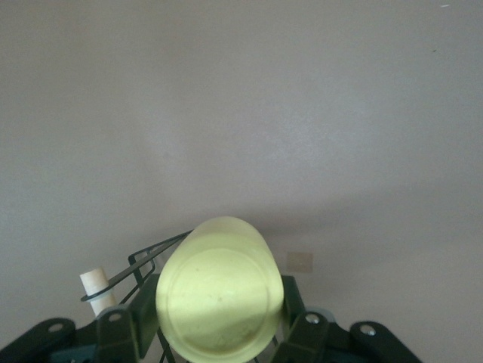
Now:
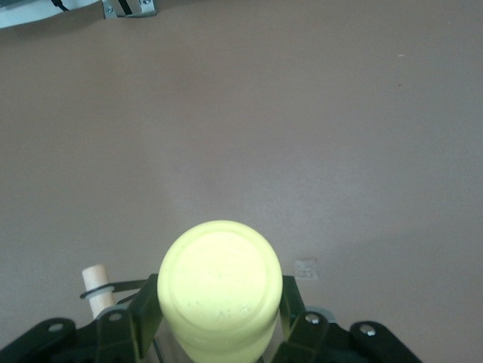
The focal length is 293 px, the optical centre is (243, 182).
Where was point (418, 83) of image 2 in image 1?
[456, 46]
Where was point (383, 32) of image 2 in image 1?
out of view
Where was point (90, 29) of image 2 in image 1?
out of view
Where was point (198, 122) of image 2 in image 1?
[186, 97]
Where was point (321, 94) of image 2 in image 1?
[331, 62]
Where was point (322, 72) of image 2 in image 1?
[336, 30]
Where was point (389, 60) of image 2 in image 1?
[425, 11]
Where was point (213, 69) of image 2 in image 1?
[201, 25]
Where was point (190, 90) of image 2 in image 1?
[175, 53]
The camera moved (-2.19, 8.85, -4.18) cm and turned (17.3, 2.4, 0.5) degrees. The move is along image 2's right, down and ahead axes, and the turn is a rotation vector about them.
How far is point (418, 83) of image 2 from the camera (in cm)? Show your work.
Same point in image 1: (456, 46)
Lens distortion: small
Corrected for the turn = (456, 46) rotated by (-17.3, -2.4, -0.5) degrees = (420, 144)
Parallax in y = 144 − 83 = 61 px
Pixels from centre = 144 − 182 = -38 px
Depth = (focal length × move down − pixels from centre × move ahead) ÷ parallax = (293 × 8.85 − (-38) × (-4.18)) ÷ 61 = (2593.05 − 158.84) ÷ 61 = 2434.21 ÷ 61 = 39.9 cm
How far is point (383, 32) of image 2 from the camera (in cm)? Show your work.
Same point in image 1: out of view, so can't triangulate
Depth by eye ≈ 42.6 cm
